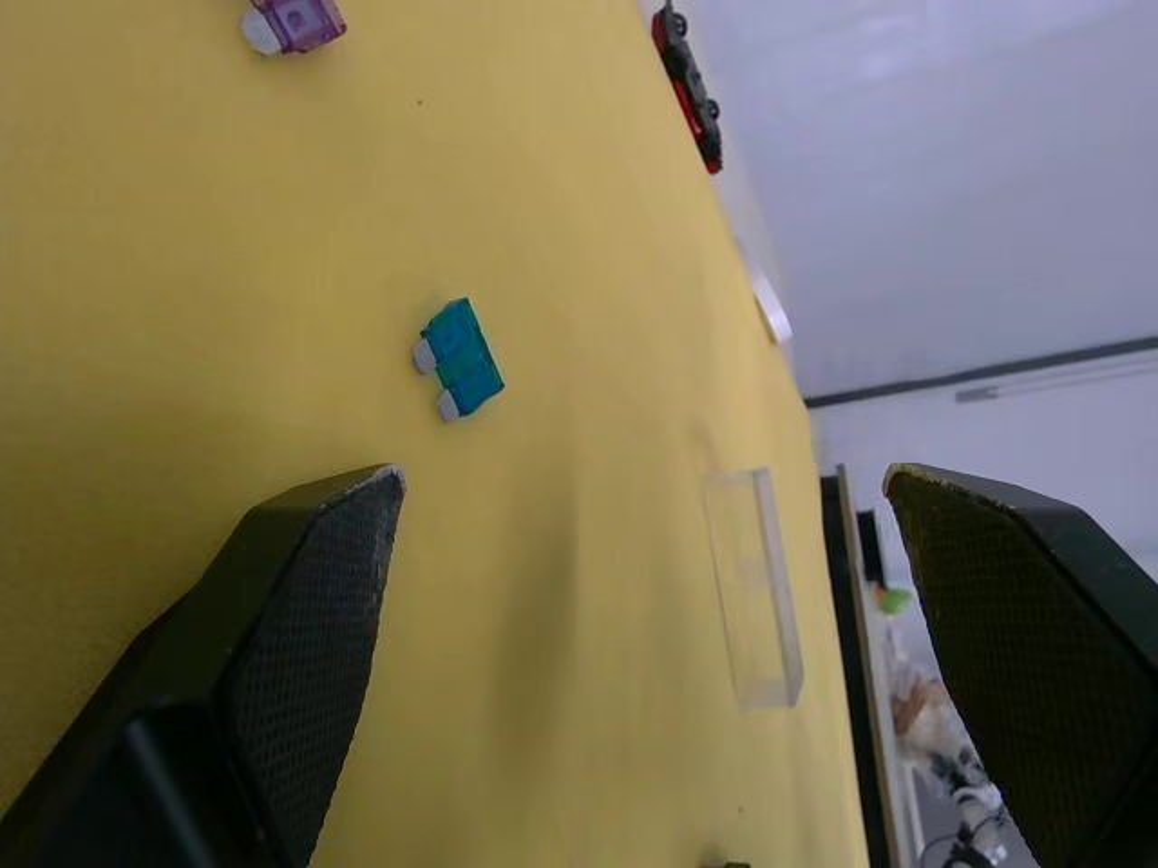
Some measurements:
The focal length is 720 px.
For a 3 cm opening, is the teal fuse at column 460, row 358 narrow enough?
yes

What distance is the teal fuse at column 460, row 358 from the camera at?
12.3 cm

